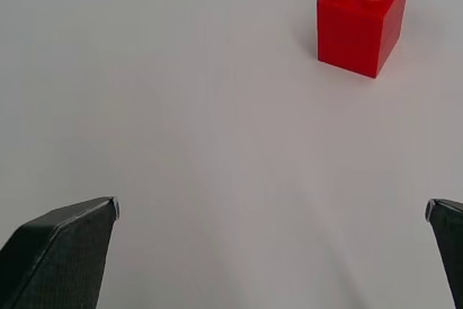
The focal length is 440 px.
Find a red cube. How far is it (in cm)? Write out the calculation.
Position in the image: (361, 6)
Edges: (317, 7), (400, 25)
Size in pixels = √((400 − 317)² + (25 − 7)²) = 85 px
True size ≈ 4.0 cm
Distance from the camera = focal length × true size / size in pixels = 440 × 4.0 / 85 = 20.7 cm
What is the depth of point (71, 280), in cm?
7.7
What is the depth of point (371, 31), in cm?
19.1
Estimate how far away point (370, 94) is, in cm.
20.3
